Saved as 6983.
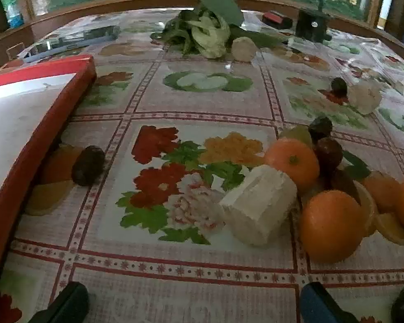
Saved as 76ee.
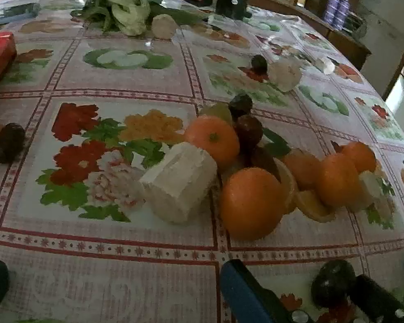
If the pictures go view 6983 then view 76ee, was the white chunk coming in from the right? yes
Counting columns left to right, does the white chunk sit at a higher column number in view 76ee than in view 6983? no
